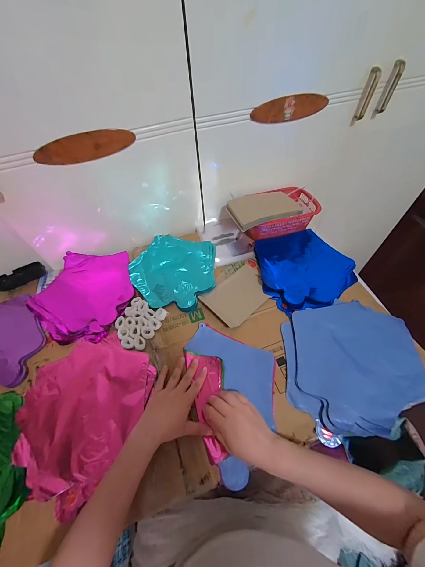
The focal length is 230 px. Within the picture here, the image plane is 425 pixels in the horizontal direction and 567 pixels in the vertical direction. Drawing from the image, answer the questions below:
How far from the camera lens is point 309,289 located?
0.556m

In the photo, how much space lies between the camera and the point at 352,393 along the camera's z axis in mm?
425

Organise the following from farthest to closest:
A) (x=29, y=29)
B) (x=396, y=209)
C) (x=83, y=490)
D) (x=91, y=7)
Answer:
1. (x=396, y=209)
2. (x=91, y=7)
3. (x=29, y=29)
4. (x=83, y=490)

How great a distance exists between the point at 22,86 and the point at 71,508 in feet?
2.506

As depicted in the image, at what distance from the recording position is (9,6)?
0.412 metres

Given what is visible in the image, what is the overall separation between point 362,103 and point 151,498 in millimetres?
952

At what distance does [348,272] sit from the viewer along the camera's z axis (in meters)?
0.576

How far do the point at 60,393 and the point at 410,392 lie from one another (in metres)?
0.664

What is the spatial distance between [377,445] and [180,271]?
0.842 metres

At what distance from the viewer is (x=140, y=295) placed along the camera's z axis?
55.7 cm

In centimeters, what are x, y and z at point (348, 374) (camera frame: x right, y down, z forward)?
(26.9, 18.0, 44.8)

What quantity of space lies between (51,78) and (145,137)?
0.773 ft

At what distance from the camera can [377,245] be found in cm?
125.3

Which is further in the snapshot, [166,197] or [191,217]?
[191,217]

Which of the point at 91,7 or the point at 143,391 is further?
the point at 91,7

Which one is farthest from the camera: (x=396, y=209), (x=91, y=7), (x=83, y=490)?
(x=396, y=209)

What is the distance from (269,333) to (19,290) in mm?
668

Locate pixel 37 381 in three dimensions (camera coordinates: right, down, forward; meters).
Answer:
(-0.353, 0.198, 0.459)

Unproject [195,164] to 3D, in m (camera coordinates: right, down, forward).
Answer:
(-0.042, -0.301, 0.575)

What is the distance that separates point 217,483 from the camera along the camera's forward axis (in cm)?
36.3

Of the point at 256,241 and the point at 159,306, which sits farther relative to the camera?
the point at 256,241

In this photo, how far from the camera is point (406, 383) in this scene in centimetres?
43.5

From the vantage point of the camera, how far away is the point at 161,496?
36.3 cm
